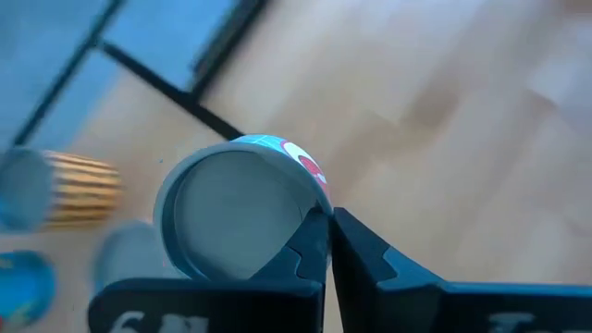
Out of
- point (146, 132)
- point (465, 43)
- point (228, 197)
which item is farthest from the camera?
point (465, 43)

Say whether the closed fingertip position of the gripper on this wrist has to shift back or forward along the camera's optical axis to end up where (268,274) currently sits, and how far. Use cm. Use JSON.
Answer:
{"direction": "back", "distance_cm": 4.9}

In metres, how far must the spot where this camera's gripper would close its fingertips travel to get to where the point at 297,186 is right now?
0.017

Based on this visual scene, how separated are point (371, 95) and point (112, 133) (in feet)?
0.966

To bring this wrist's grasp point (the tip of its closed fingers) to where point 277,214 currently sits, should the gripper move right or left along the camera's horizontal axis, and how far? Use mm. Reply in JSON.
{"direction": "left", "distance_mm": 18}

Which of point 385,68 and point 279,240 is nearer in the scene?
point 279,240

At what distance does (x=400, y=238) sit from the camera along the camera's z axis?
361 mm

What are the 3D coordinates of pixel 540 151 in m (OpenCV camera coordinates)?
(0.285, -0.022, 0.348)

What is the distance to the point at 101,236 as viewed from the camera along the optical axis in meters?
0.258

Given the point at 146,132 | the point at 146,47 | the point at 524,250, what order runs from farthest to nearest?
the point at 146,47, the point at 524,250, the point at 146,132

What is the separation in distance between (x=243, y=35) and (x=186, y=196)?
36.5 cm

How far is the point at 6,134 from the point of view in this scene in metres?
1.447

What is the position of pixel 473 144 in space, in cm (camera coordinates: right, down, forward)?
(21.2, -3.0, 36.0)

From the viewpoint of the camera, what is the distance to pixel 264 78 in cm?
41.1

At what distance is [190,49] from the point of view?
16.92 inches

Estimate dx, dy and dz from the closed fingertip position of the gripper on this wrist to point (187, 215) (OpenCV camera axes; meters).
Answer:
(-0.055, -0.001, 0.011)

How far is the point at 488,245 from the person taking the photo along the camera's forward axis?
0.344 m

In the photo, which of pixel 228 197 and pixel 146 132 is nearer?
pixel 228 197

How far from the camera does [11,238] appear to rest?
0.887ft

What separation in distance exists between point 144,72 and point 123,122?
0.057m

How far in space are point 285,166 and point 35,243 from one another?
0.288 meters

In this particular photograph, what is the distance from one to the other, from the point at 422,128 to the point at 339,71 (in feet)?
0.422

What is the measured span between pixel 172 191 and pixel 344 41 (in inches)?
13.98

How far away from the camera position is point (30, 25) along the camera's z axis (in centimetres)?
149.2

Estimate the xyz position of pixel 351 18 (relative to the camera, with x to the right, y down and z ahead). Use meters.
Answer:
(0.071, -0.204, 0.403)

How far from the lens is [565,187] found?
0.339m

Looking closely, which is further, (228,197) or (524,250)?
(524,250)
